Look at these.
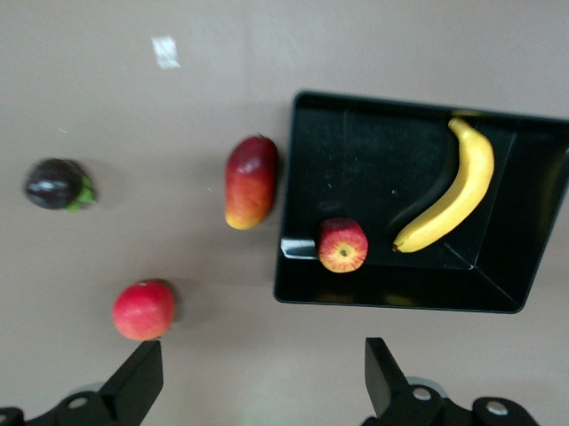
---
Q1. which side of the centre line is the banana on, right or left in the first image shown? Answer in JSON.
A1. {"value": "right"}

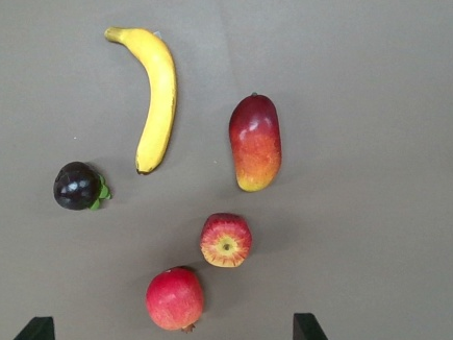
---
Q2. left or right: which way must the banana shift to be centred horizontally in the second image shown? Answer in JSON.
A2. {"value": "right"}

